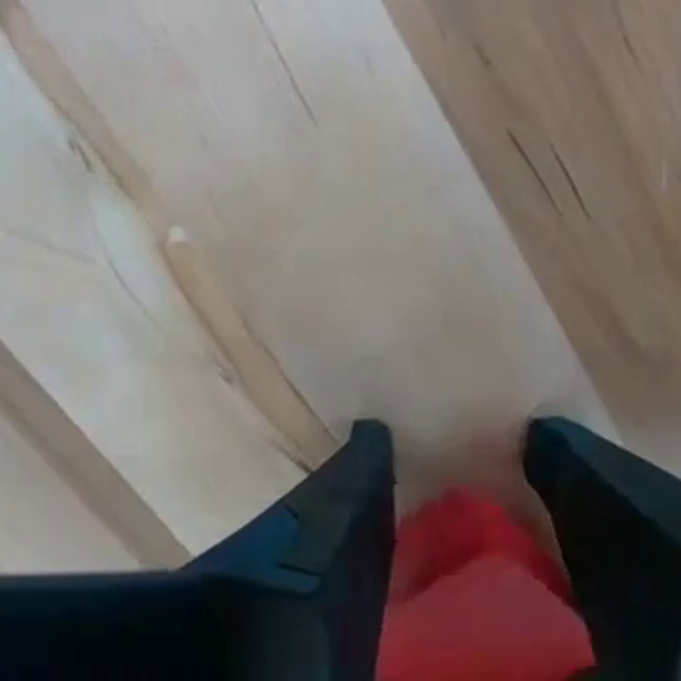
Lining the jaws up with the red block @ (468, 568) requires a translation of 0.4 cm to the left and 0.7 cm down.
